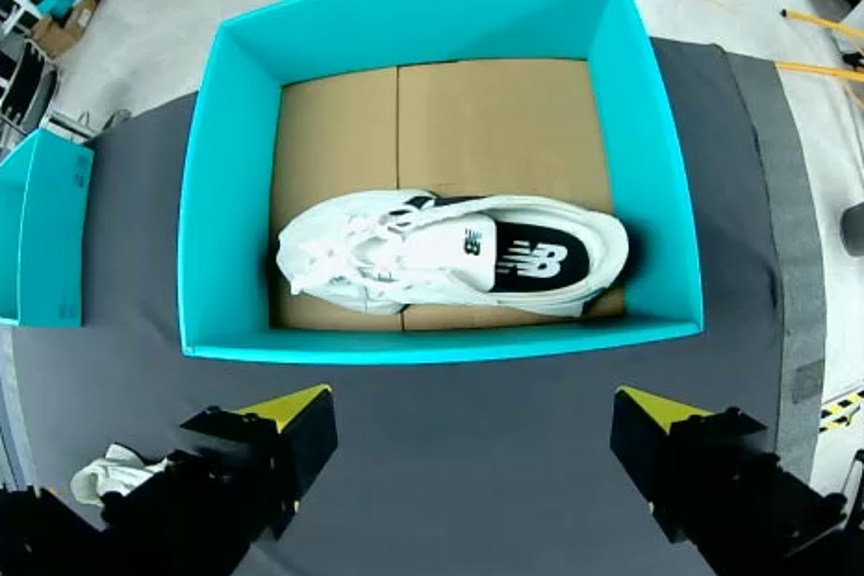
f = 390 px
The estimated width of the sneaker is 0.07 m.
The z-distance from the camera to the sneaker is 0.28 m.
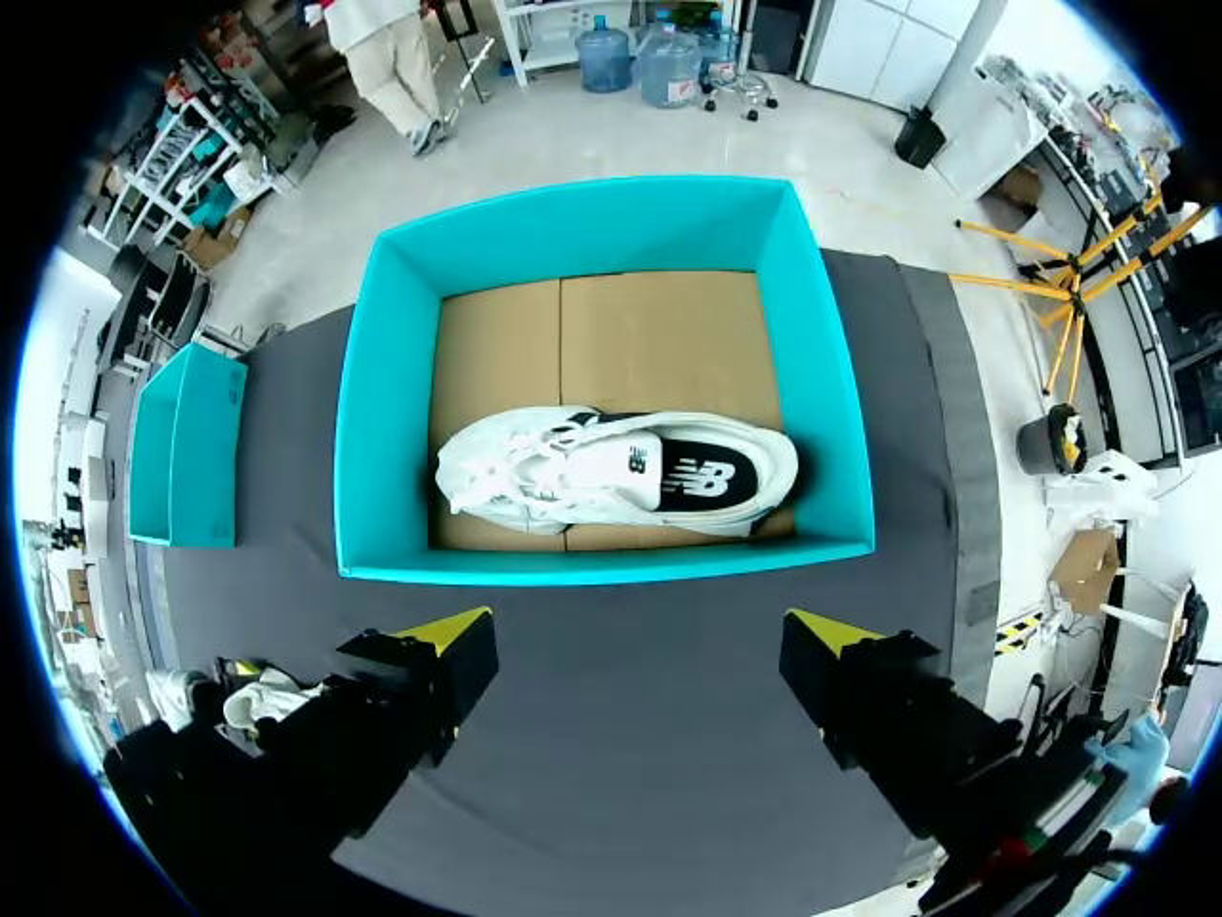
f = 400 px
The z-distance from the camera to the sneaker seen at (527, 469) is 0.28 m.
